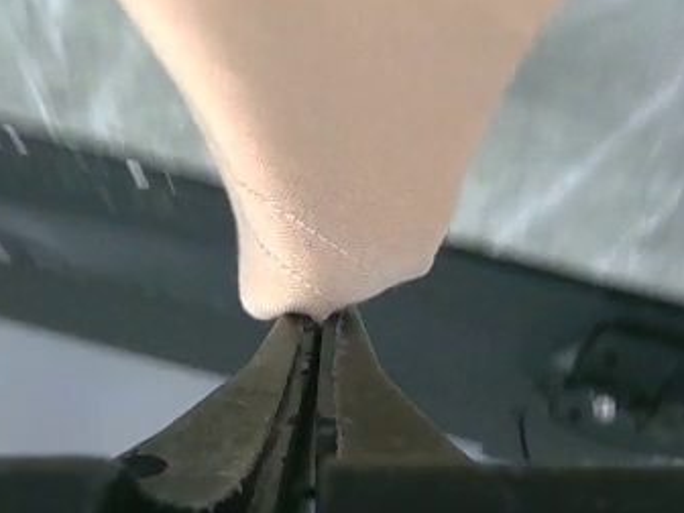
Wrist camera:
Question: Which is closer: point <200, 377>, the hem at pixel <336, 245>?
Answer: hem at pixel <336, 245>

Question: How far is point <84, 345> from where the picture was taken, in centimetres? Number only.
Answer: 40.4

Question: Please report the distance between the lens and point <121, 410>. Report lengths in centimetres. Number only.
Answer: 43.7

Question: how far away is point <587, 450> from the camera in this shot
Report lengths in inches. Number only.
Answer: 15.0

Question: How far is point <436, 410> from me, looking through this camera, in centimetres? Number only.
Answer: 38.4

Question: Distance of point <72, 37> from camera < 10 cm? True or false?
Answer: false

